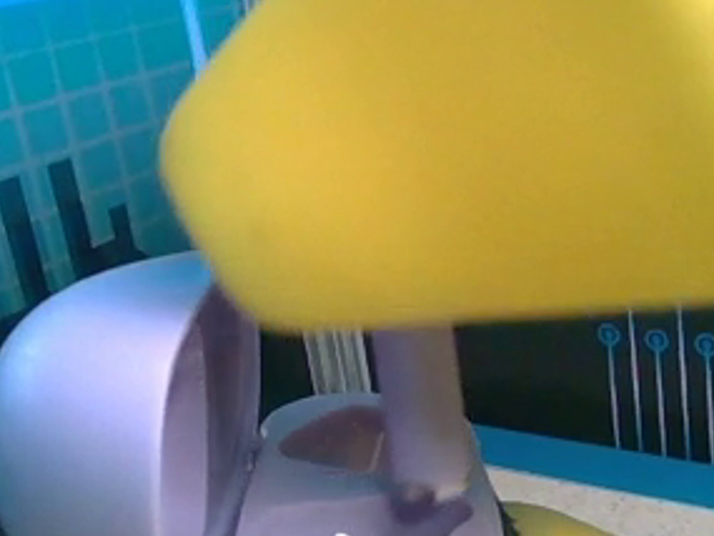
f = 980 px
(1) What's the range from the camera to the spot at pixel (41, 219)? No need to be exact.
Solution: 65 cm.
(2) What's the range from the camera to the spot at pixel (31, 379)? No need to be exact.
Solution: 6 cm.
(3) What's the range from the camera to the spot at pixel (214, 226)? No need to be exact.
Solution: 6 cm.
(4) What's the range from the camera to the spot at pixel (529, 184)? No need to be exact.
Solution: 5 cm.
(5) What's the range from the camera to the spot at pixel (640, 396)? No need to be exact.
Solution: 75 cm.
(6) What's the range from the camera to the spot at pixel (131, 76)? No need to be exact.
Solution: 70 cm.
